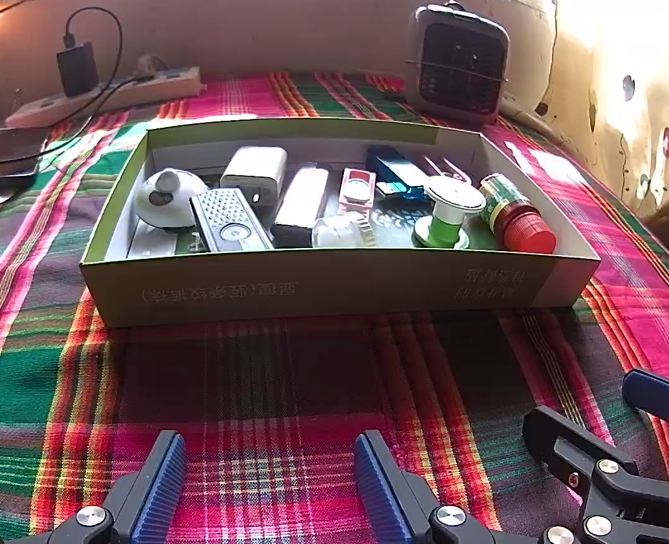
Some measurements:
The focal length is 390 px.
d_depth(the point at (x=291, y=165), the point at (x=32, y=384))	14 cm
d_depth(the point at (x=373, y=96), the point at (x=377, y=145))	19 cm
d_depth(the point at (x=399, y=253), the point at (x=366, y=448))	5 cm
